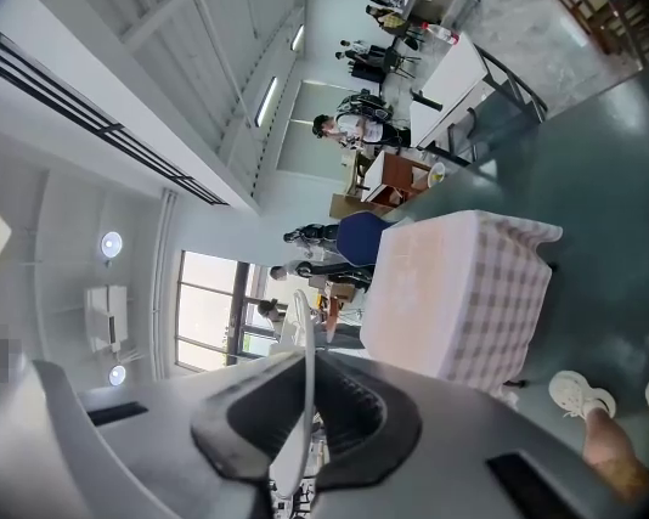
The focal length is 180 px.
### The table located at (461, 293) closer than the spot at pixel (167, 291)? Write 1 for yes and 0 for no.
1

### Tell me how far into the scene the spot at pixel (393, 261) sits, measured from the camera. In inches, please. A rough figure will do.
About 31 in

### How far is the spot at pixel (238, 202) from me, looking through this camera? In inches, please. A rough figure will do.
About 119 in

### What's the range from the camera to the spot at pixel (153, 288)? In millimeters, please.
About 3281 mm

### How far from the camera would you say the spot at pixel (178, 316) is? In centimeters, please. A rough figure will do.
About 398 cm

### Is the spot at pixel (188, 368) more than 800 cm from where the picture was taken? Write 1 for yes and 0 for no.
0

